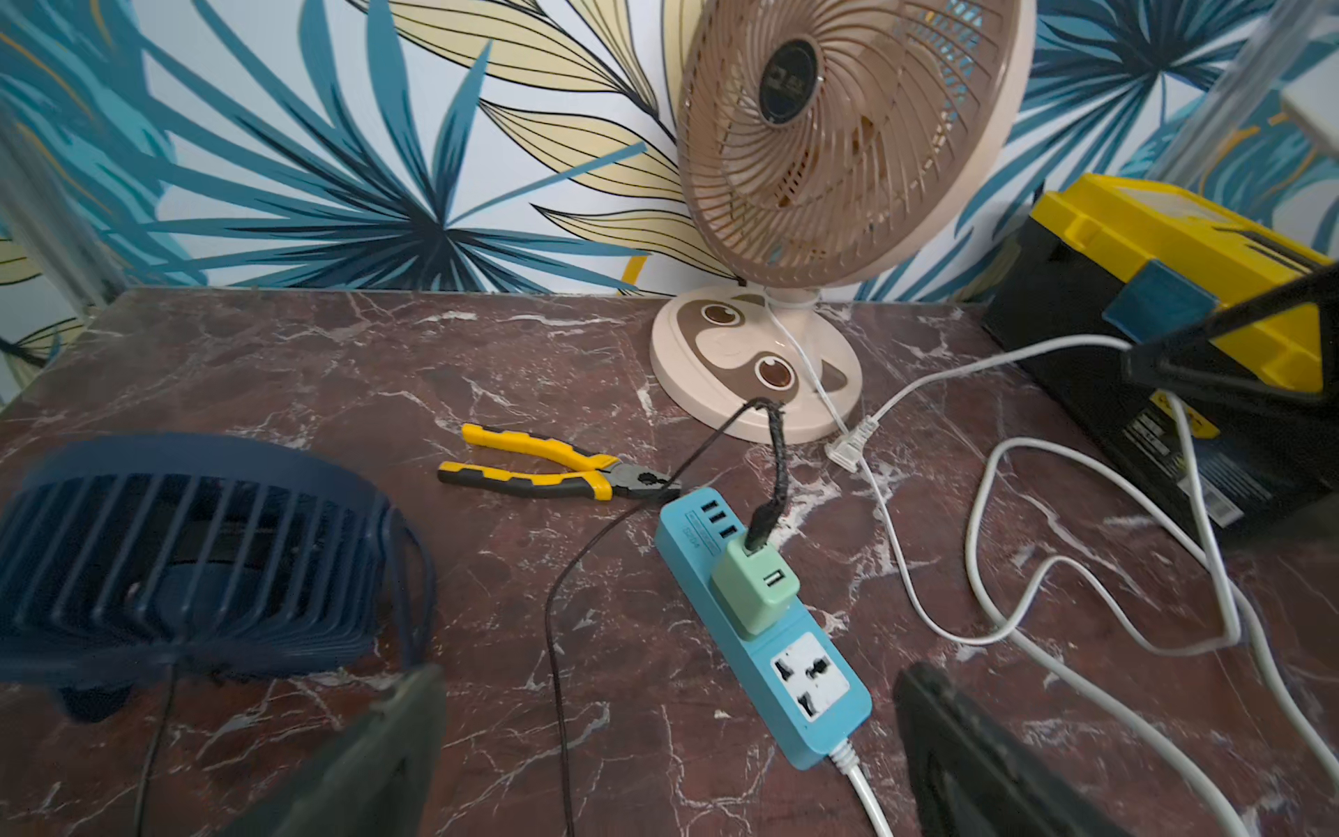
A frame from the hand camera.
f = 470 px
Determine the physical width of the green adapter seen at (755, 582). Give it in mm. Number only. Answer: 42
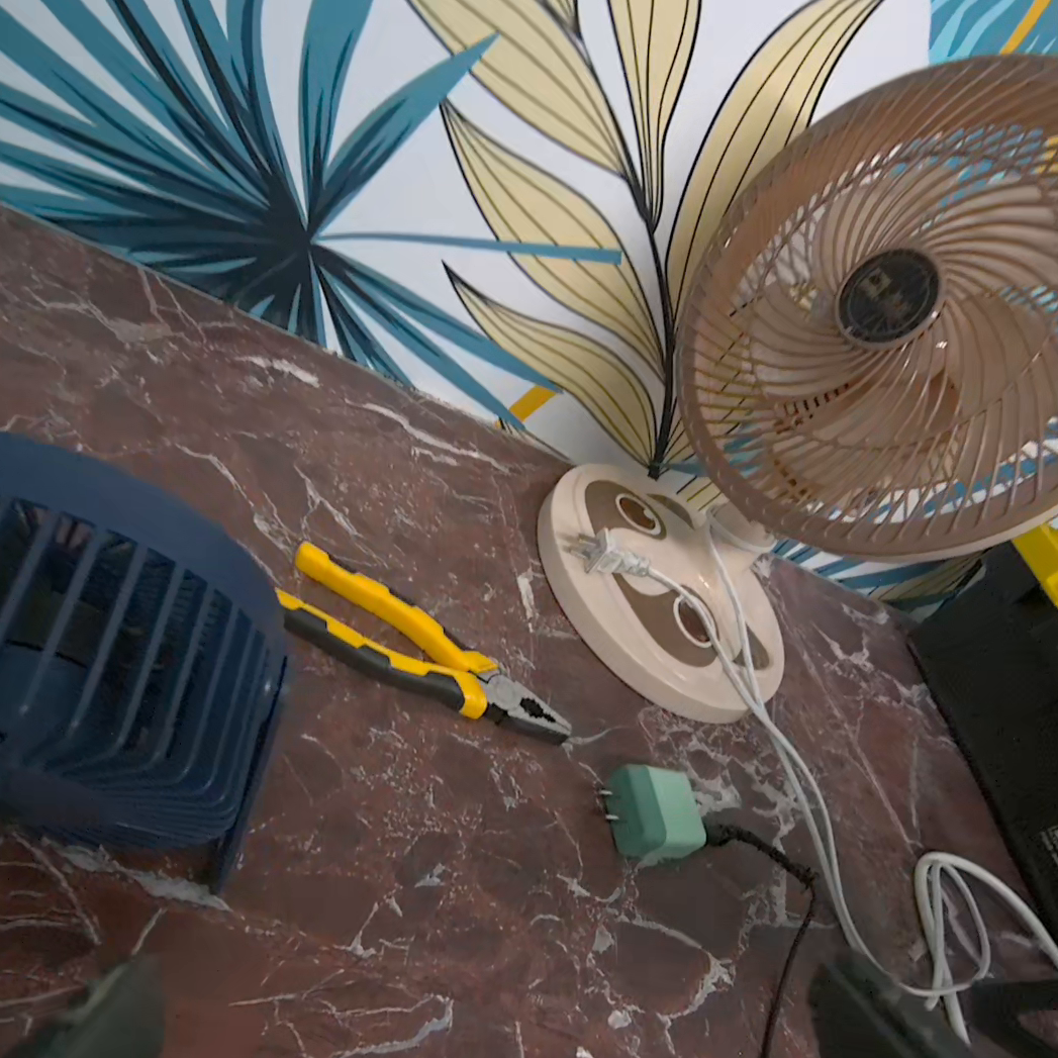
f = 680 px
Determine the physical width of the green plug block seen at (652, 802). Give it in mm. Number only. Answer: 49
